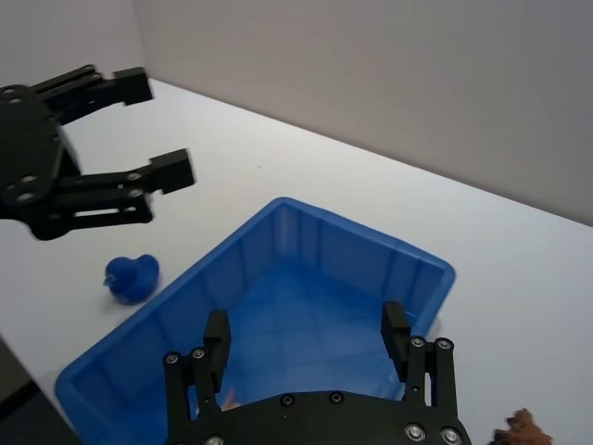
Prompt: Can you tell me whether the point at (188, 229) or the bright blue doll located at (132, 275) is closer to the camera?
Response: The bright blue doll located at (132, 275), by the look of it.

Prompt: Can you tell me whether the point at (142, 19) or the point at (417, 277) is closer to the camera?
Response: The point at (417, 277), by the look of it.

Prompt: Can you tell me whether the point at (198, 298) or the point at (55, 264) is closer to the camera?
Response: The point at (198, 298), by the look of it.

